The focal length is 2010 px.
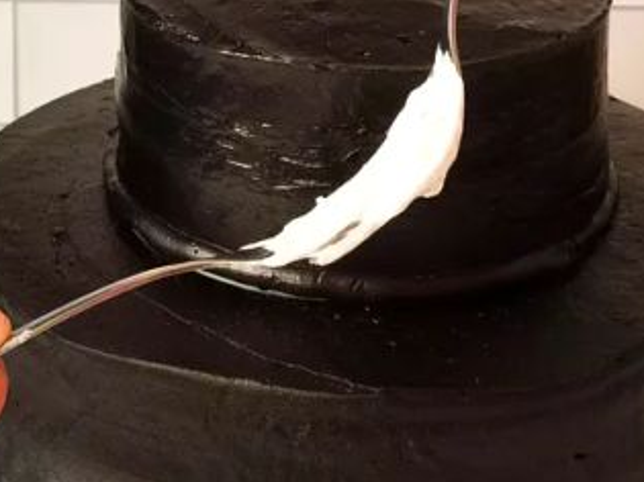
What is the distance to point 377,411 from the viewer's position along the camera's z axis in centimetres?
95

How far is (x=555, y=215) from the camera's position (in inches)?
40.8

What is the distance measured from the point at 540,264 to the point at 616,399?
0.27 ft

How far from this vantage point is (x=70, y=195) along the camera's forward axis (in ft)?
3.66

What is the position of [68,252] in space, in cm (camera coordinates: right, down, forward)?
(-13, 1, 105)

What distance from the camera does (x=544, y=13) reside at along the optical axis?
1.03 metres

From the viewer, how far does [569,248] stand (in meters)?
1.05

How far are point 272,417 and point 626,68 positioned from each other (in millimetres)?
700

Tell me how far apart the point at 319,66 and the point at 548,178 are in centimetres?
14

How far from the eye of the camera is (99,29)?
155 cm

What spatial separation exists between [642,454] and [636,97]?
0.59m

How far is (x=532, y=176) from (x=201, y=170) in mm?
167

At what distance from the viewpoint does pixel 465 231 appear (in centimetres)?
100

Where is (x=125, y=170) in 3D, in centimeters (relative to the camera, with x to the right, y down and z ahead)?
(-11, -4, 108)

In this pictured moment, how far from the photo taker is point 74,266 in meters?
1.04

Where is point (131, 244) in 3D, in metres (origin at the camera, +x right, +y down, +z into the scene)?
(-0.10, 0.00, 1.06)

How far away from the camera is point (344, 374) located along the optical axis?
3.12 feet

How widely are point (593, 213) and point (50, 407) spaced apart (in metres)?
0.30
